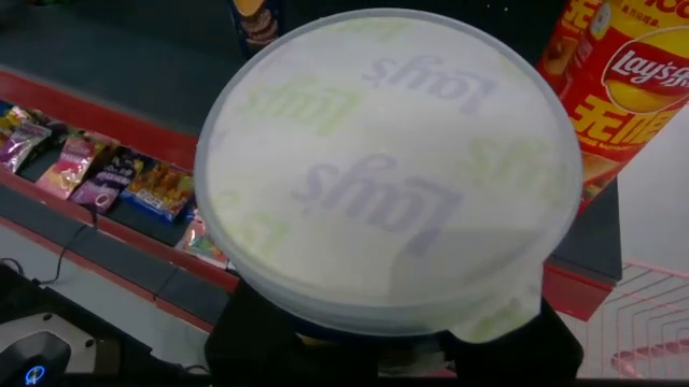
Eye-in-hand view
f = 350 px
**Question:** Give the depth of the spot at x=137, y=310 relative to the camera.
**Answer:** 115 centimetres.

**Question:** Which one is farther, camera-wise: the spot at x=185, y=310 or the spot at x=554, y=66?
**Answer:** The spot at x=185, y=310.

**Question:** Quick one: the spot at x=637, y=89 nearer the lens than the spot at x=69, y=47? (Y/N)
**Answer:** Y.

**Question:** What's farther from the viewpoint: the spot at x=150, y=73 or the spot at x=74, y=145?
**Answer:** The spot at x=74, y=145.

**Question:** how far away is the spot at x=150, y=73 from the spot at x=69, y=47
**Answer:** 15 centimetres.

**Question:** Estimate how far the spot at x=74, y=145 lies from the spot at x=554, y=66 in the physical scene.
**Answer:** 104 centimetres.

